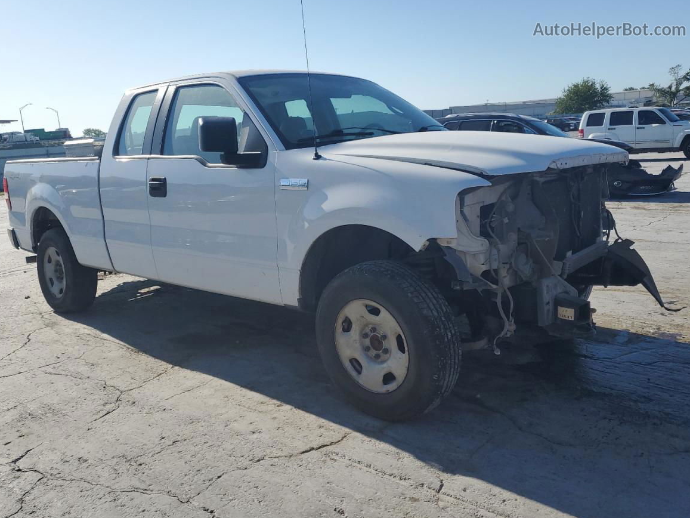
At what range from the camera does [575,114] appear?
68.2 meters

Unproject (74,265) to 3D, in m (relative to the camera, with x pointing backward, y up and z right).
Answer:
(-6.10, -0.06, -2.59)

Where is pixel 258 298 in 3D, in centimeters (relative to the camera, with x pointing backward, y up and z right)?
(-438, -27, -60)

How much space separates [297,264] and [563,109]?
247 ft

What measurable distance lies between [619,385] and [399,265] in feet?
5.63

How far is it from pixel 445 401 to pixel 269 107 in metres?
2.30

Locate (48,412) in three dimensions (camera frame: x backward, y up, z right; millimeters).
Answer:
(-4107, -990, -1919)

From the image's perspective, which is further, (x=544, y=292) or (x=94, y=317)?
(x=94, y=317)

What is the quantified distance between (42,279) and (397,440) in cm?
457

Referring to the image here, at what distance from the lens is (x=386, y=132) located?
4.65m

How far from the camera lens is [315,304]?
415 centimetres

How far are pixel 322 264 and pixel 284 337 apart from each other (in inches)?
54.2

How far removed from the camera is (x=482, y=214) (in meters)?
3.56

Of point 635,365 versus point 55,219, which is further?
point 55,219

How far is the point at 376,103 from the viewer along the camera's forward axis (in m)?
5.01

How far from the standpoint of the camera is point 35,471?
3365 millimetres

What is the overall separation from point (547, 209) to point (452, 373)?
116 cm

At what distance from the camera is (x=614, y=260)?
14.4ft

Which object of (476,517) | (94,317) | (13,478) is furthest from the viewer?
(94,317)

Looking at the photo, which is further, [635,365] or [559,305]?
[635,365]

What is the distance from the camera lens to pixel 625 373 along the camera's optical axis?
4264mm

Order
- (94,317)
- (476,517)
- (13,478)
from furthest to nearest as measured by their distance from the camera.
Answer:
(94,317) → (13,478) → (476,517)

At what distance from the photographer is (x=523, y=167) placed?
3385 mm
